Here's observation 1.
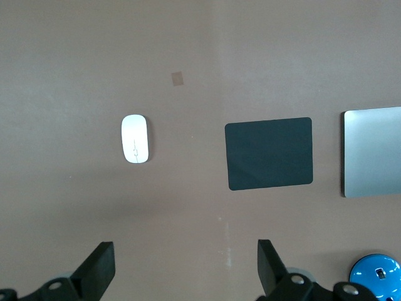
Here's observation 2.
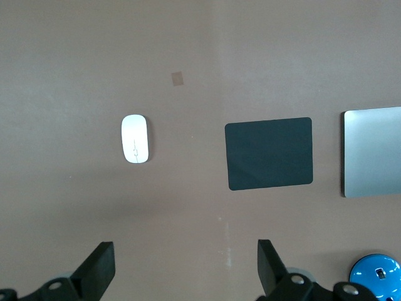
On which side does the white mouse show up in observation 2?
left
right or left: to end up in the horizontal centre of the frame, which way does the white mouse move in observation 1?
right
